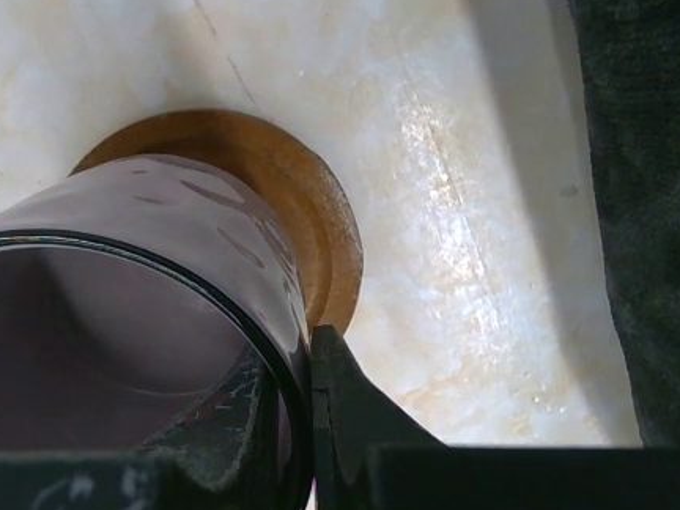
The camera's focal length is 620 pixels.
Looking at this photo, is the spot at pixel (x=203, y=46) farther from the camera than the spot at pixel (x=542, y=280)?
no

What's the z-distance of the spot at pixel (x=551, y=33) from the camera, in meters?
0.210 m

Find the distance between the spot at pixel (x=616, y=354) and the camera. Give it in meters.
0.248 m

How far away from the viewer does the spot at pixel (x=372, y=320) sit, in meters?
0.234 m

What's the camera depth reading for the spot at pixel (x=295, y=16), in meters?
0.201 m

Along the viewing direction, how far away is the spot at pixel (x=405, y=173), in meters?
0.219 m

I'm wondering how far the spot at pixel (x=203, y=46) is from the spot at pixel (x=372, y=320). Give it in meters.
0.114 m

How far is it from the spot at pixel (x=295, y=16) over to the spot at pixel (x=405, y=173), in meters?
0.065 m

